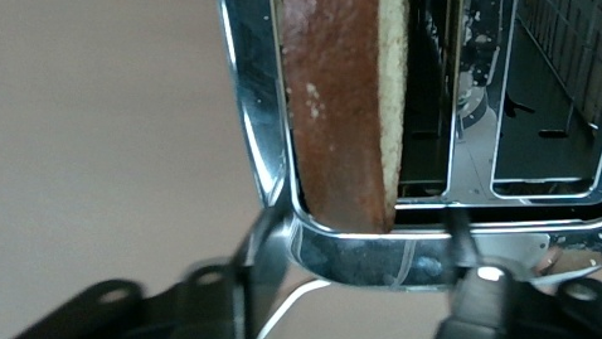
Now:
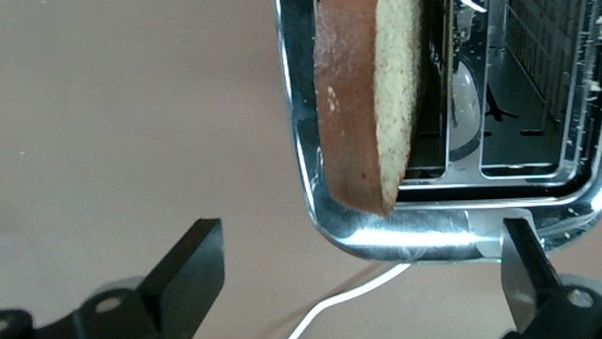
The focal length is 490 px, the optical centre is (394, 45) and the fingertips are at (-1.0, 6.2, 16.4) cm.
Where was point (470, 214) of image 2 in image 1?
[478, 241]
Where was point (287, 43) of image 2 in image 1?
[231, 21]
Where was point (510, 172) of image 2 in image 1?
[529, 188]
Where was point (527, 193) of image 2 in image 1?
[548, 215]
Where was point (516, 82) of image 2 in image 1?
[529, 63]
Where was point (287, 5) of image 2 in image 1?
out of view
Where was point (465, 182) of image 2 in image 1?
[472, 201]
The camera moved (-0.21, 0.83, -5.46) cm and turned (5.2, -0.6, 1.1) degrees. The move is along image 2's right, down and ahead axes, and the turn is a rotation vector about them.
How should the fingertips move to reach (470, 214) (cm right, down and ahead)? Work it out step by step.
Same point in image 1: (478, 241)
Lens distortion: small
Corrected for the turn = (478, 241) rotated by (-5.2, 0.6, -1.1) degrees = (491, 293)
Shift in y = 293 − 214 = 79 px
Pixels from centre = 293 − 45 = 248 px
Depth = (focal length × move down − pixels from centre × move ahead) ÷ shift = (490 × 0.83 − 248 × (-5.46)) ÷ 79 = (406.7 − (-1354.08)) ÷ 79 = 1760.78 ÷ 79 = 22.3 cm
Right of the camera = (x − centre x) × depth ÷ focal length = (470 − 394) × 22.3 ÷ 490 = 3.5 cm
Down from the camera = (y − centre y) × depth ÷ focal length = (214 − 45) × 22.3 ÷ 490 = 7.7 cm
Offset = (right, down, depth) − fingertips = (3.5, 7.7, 22.3) − (-1.0, 6.2, 16.4) = (4.5, 1.5, 5.9) cm
Between the fingers? no
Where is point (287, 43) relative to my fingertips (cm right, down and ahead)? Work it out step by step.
Same point in image 1: (231, 21)
Lens distortion: small
Corrected for the turn = (231, 21) rotated by (-5.2, 0.6, -1.1) degrees = (237, 69)
Shift in x = 237 − 287 = -50 px
Pixels from centre = 237 − 394 = -157 px
Depth = (focal length × move right − pixels from centre × move ahead) ÷ shift = (490 × (-0.21) − (-157) × (-5.46)) ÷ (-50) = (-102.9 − 857.22) ÷ (-50) = -960.12 ÷ (-50) = 19.2 cm
Right of the camera = (x − centre x) × depth ÷ focal length = (287 − 394) × 19.2 ÷ 490 = -4.2 cm
Down from the camera = (y − centre y) × depth ÷ focal length = (43 − 45) × 19.2 ÷ 490 = -0.1 cm
Offset = (right, down, depth) − fingertips = (-4.2, -0.1, 19.2) − (-1.0, 6.2, 16.4) = (-3.2, -6.3, 2.8) cm
Between the fingers? no
